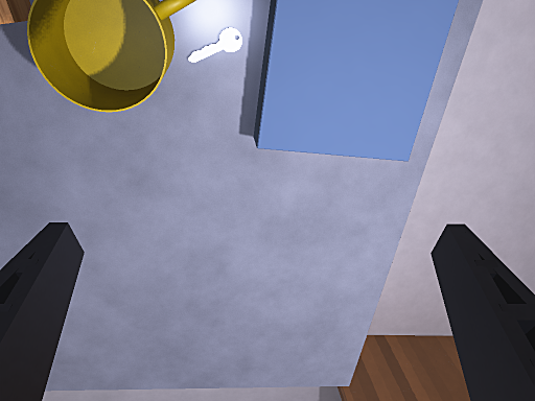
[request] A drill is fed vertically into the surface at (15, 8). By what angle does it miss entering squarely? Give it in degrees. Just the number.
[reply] 89
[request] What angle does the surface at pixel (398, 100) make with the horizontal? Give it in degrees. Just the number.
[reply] 0
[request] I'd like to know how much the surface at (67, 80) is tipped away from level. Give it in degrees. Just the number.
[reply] 90
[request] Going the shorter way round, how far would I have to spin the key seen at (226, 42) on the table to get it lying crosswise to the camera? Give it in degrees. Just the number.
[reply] 31
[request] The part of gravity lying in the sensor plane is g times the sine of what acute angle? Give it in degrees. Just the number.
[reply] 28
